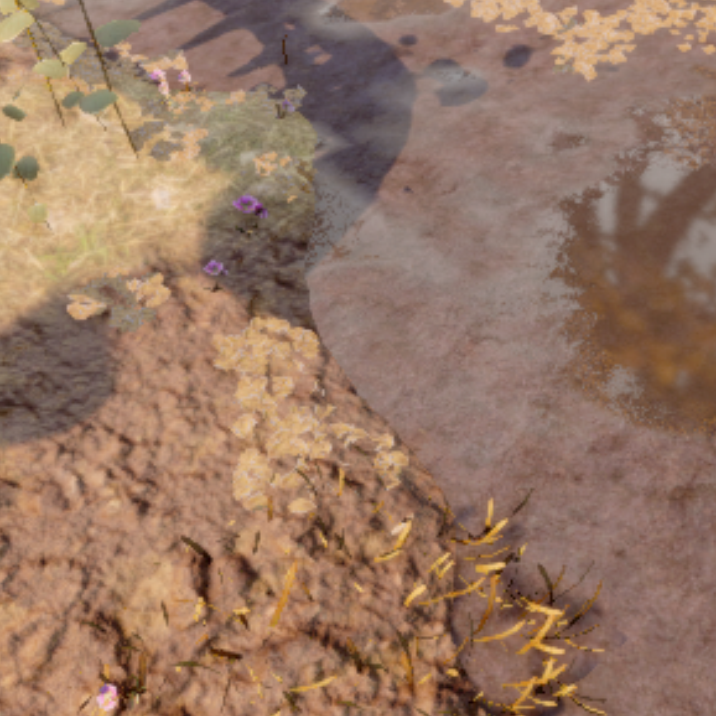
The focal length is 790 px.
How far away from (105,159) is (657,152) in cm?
484

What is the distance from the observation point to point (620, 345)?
5.54m

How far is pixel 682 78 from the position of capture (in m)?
7.58

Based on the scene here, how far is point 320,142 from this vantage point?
7.48 m

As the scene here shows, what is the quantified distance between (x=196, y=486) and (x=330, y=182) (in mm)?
3227

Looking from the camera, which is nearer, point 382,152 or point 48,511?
point 48,511

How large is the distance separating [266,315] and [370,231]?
47.8 inches

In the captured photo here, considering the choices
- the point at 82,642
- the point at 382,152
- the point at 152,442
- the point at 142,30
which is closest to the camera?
the point at 82,642

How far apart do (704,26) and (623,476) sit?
5.62m

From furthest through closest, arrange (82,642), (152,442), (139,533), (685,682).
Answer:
(152,442) > (139,533) > (82,642) > (685,682)

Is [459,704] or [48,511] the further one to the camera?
[48,511]

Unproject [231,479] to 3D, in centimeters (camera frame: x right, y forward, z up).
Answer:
(-77, 500, -77)

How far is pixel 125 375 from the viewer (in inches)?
224

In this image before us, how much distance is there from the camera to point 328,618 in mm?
4298

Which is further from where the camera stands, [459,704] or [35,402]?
[35,402]

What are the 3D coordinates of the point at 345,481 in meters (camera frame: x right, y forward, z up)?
(-0.06, 4.72, -0.75)

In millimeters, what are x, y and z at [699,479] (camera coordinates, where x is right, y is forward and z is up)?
(2161, 4772, -770)

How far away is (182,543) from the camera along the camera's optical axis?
15.4ft

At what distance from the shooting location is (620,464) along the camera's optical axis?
4.91 m

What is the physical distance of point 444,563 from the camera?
15.1 ft

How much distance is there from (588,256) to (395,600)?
321 cm

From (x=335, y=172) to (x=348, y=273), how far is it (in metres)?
1.30

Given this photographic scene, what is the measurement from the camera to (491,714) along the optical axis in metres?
4.03
